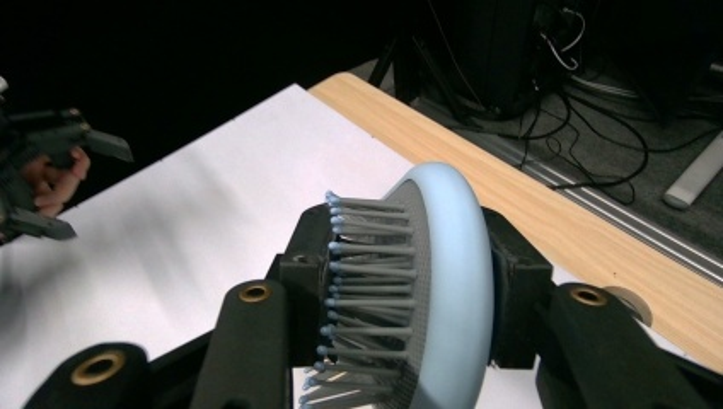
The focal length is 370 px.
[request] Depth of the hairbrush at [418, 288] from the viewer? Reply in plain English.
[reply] Somewhere near 3.1 in.
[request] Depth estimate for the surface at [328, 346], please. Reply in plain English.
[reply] I'd say 3.1 in.
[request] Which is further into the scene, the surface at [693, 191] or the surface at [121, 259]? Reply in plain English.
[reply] My answer is the surface at [693, 191].
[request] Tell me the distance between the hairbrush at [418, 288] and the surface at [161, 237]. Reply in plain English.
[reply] I get 18.3 in.
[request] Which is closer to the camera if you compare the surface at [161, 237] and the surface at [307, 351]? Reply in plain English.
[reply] The surface at [307, 351], by the look of it.
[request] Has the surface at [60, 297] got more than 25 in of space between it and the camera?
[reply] Nope.
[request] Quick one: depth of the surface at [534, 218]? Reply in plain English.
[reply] 16.8 in from the camera.
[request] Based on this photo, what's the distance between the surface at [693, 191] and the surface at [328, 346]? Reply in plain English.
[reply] Straight line: 58.5 in.
